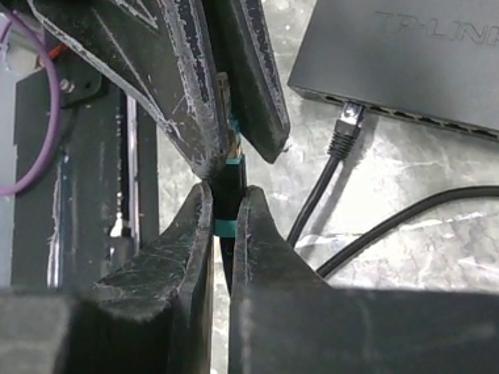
**Question:** On which side of the switch, right or left as the camera sees it, should a brace go so it doesn't tip when the gripper pulls it sideways? Format: JSON
**Answer:** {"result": "left"}

**Question:** Trimming the picture from its right side, which would disappear sooner: the switch or the plug? Format: JSON
**Answer:** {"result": "the switch"}

**Question:** A caption banner slides in from one edge of the photo. From which edge, bottom or top, must it come to cover the plug before the switch? Format: JSON
**Answer:** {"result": "bottom"}

**Question:** To stretch a string straight from the camera to one object, which needs the shorter string, the plug or the switch? Format: JSON
**Answer:** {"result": "the plug"}

**Question:** If paint floods the photo upward from the bottom, does the switch stay clear of it longer than the plug? Format: JSON
**Answer:** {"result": "yes"}

**Question:** Would the switch need a longer hook than the plug to pull it in to the camera? Format: JSON
**Answer:** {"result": "yes"}

